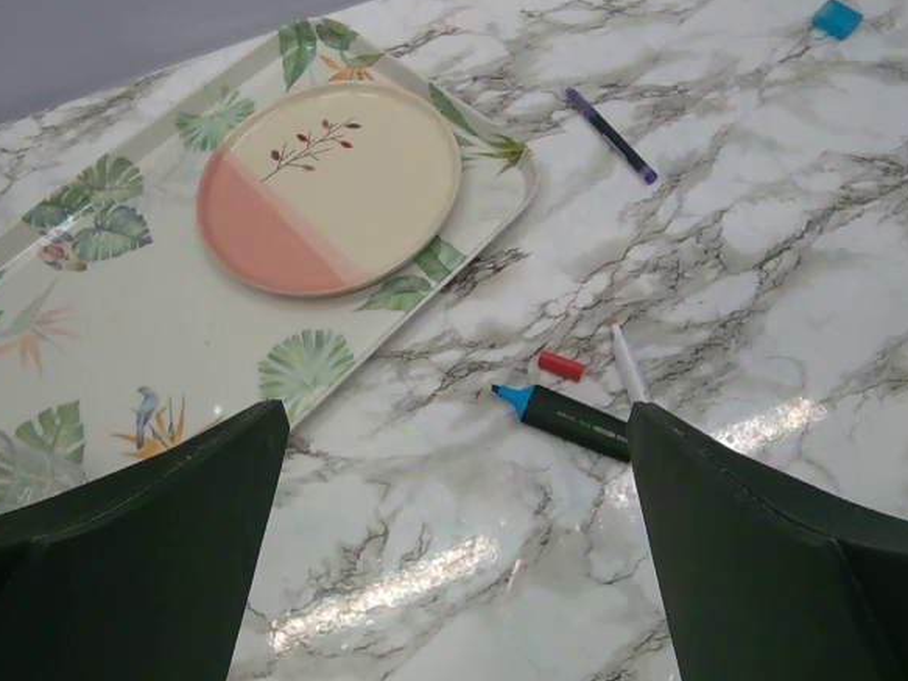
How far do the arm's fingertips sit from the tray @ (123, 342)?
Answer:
roughly 39.6 cm
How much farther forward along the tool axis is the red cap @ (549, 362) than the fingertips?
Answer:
roughly 17.1 cm
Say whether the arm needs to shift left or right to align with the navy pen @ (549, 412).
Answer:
right
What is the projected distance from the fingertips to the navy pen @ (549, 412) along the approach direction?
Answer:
roughly 13.3 cm
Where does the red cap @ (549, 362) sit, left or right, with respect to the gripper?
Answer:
right
